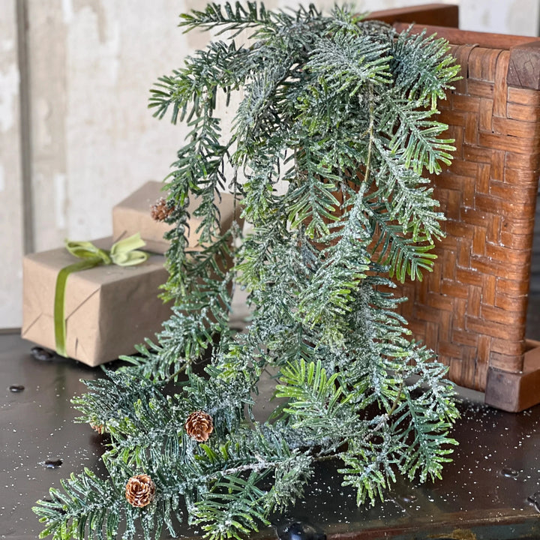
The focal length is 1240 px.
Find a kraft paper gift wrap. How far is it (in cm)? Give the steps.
Pixel: (93, 304)
Opposite edges: (24, 300), (169, 309)
Size in the image = √((169 - 24)² + (309 - 300)²) = 145 px
Actual size ≈ 15.7 cm
Depth = focal length × actual size / size in the image = 1240 × 15.7 / 145 = 134.3 cm
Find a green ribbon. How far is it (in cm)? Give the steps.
Pixel: (90, 261)
Opposite edges: (54, 325), (138, 232)
Size in the image = √((138 - 54)² + (325 - 232)²) = 125 px
Actual size ≈ 13.8 cm
Depth = focal length × actual size / size in the image = 1240 × 13.8 / 125 = 136.9 cm
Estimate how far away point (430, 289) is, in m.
1.246
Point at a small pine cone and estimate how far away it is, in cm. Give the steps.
Pixel: (140, 490)
Opposite edges: (137, 507), (143, 474)
Size in the image = √((143 - 137)² + (507 - 474)²) = 34 px
Actual size ≈ 2.8 cm
Depth = focal length × actual size / size in the image = 1240 × 2.8 / 34 = 102.1 cm
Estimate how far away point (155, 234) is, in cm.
140.6
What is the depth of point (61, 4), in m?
1.754
